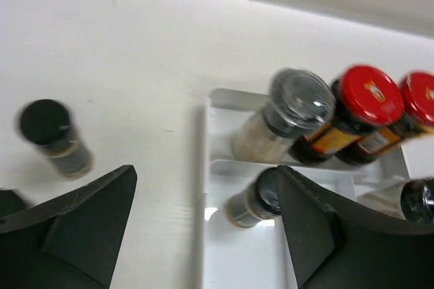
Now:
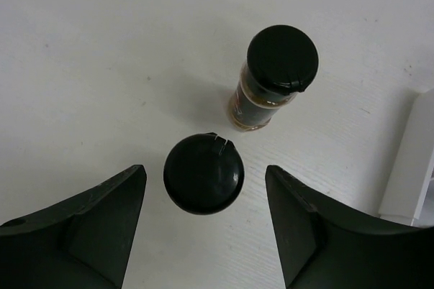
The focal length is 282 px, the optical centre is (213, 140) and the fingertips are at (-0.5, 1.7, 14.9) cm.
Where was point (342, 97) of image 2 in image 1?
[148, 127]
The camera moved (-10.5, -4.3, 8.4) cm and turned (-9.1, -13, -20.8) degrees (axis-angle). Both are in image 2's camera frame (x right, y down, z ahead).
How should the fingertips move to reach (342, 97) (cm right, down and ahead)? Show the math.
Match in image 1: (148, 127)
Lens distortion: small
Corrected for the turn = (148, 127) rotated by (9.1, 13, 20.8) degrees = (228, 72)
Disparity in x = 228 − 342 = -114 px
Pixels from centre = 228 − 213 = 15 px
Depth = (focal length × move right − pixels from centre × move ahead) / disparity = (282 × (-10.5) − 15 × 8.4) / (-114) = (-2961 − 126) / (-114) = -3087 / (-114) = 27.1 cm
Right of the camera ≈ 12.6 cm
Down from the camera ≈ -4.2 cm
From the fingertips = (right, down, depth) − fingertips = (12.6, -4.2, 27.1) − (-0.5, 1.7, 14.9) = (13.1, -5.9, 12.2) cm
Between the fingers? no
